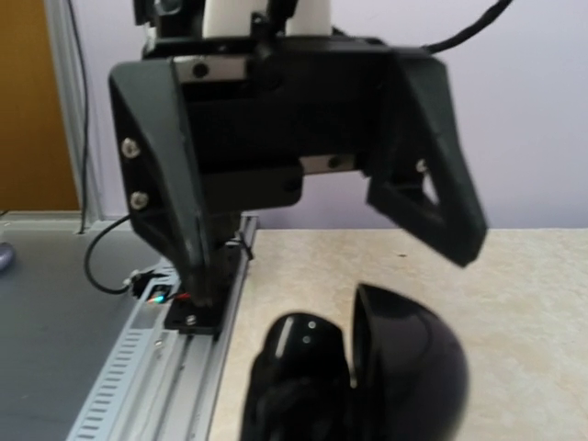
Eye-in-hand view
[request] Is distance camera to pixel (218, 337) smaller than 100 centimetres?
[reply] Yep
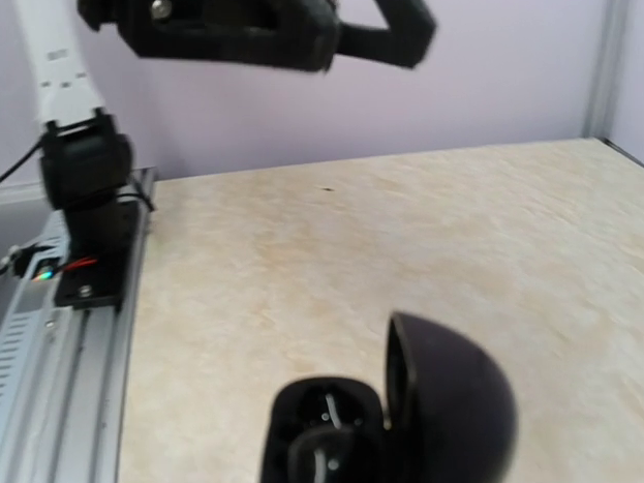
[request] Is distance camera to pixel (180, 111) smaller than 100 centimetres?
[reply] Yep
